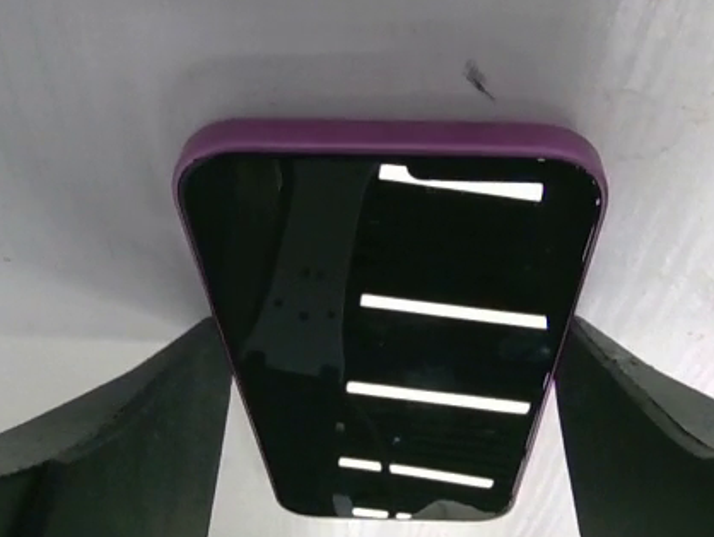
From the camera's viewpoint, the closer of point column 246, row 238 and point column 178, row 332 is point column 246, row 238.
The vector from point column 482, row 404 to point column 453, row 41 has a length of 0.082m.
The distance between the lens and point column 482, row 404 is 0.146m.
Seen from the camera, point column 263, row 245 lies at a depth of 0.116m.
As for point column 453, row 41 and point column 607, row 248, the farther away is point column 607, row 248.
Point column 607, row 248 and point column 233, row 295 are 0.071m apart.
